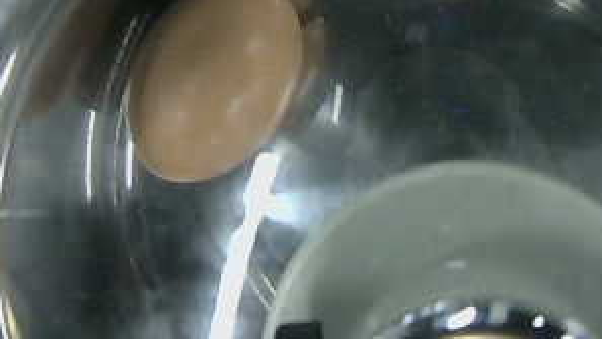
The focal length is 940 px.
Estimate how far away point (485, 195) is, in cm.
16.0
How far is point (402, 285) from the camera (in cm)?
15.0
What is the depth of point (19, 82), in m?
0.200
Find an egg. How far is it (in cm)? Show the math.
Location: (217, 61)
Opposite edges: (140, 44), (285, 112)
Span in the image = sqrt((285 - 140)**2 + (112 - 44)**2) = 160 px
Physical span ~ 4.3 cm
Distance from the camera = focal length * physical span / span in the image = 940 * 4.3 / 160 = 25.3 cm
